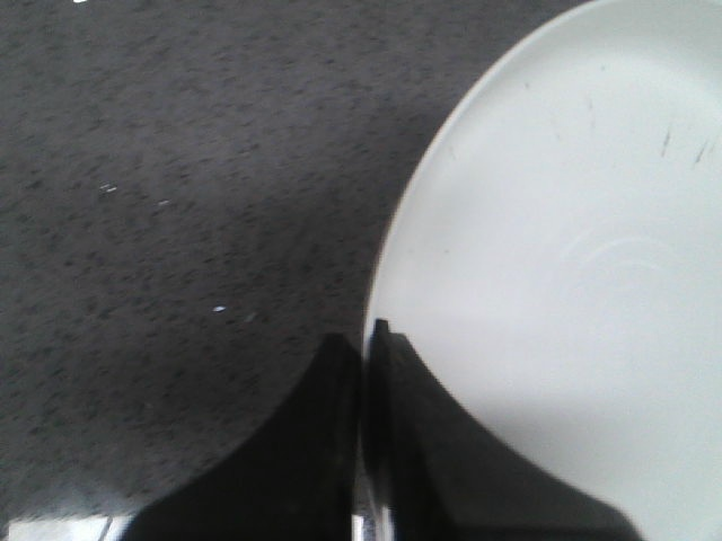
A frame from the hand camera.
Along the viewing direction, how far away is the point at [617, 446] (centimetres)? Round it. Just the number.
16
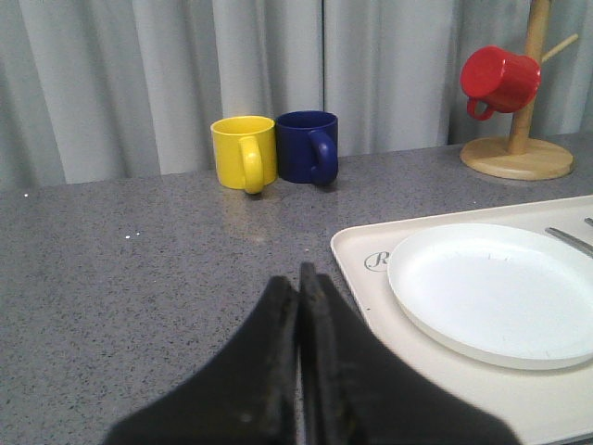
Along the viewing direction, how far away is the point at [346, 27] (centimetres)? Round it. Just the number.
64
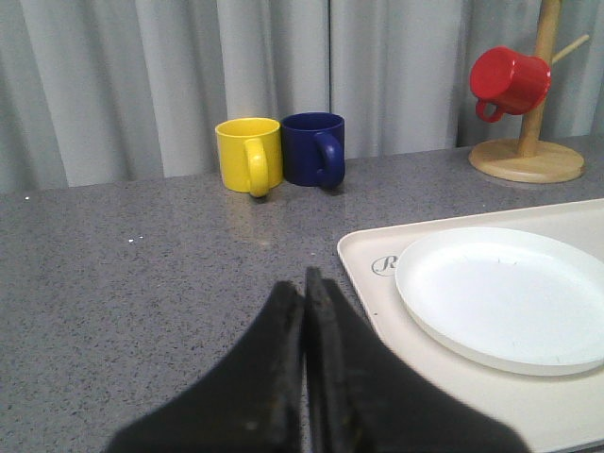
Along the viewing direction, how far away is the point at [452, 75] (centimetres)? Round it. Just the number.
69
